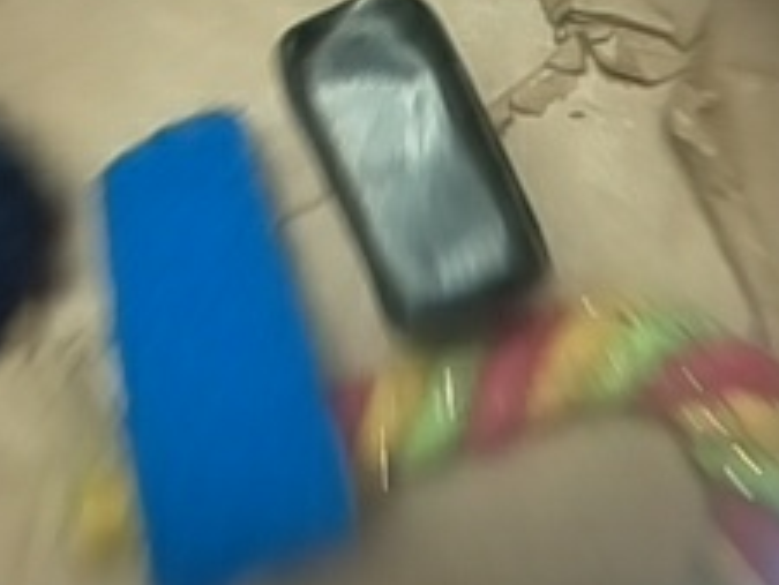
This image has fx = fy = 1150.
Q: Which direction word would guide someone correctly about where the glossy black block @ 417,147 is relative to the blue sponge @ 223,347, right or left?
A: Right.
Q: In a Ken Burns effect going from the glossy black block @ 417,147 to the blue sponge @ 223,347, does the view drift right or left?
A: Left.
